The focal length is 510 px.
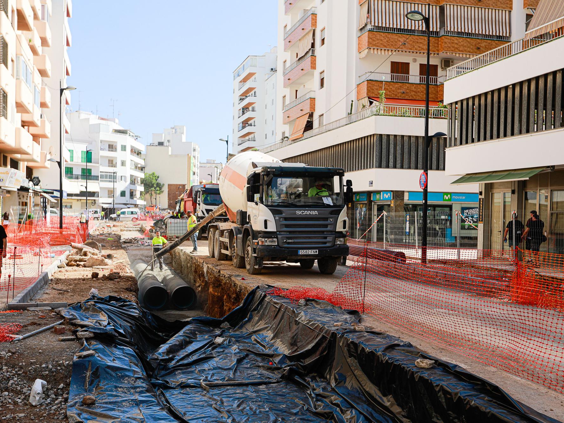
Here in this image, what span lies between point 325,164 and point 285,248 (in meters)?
23.3

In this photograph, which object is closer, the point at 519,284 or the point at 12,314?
the point at 12,314

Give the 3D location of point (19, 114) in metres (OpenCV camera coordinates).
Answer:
(-16.45, -6.09, 31.85)

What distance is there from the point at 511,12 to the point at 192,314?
2840 cm

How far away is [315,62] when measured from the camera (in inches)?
1541

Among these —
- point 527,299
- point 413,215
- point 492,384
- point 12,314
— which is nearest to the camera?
point 492,384

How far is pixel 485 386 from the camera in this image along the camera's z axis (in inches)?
190

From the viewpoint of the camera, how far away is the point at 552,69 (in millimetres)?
17055

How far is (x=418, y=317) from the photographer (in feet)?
29.9

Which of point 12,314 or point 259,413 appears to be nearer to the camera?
point 259,413

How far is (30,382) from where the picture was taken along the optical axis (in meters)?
5.74

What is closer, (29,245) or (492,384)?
(492,384)

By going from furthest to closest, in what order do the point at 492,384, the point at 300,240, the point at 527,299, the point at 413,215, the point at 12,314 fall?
the point at 413,215 > the point at 300,240 > the point at 527,299 > the point at 12,314 > the point at 492,384

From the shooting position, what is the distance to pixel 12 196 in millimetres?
36988

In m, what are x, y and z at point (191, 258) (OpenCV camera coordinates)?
(-3.55, 1.85, 20.17)

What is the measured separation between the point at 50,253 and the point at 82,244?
2583 mm

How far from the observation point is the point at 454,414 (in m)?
4.84

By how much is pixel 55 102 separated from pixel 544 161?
4950 centimetres

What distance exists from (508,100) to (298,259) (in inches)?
420

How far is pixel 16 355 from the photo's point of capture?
21.1 feet

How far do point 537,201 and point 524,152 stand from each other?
6.50 ft

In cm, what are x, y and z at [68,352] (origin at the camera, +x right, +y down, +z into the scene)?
(-282, 186, 672)

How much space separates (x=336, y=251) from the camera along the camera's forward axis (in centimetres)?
1365
